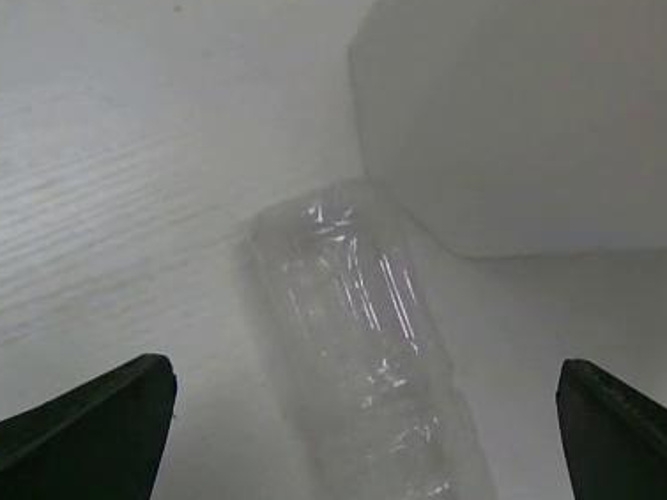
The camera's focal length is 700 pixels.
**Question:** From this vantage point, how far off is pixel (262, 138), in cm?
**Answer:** 31.4 cm

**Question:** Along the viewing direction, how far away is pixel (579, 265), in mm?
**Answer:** 370 mm

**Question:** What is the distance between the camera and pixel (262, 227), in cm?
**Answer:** 30.8 cm

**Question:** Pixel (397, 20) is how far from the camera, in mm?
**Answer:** 279 mm

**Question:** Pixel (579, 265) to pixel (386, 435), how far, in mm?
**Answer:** 145 mm

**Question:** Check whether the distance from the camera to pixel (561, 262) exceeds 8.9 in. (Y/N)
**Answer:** Y

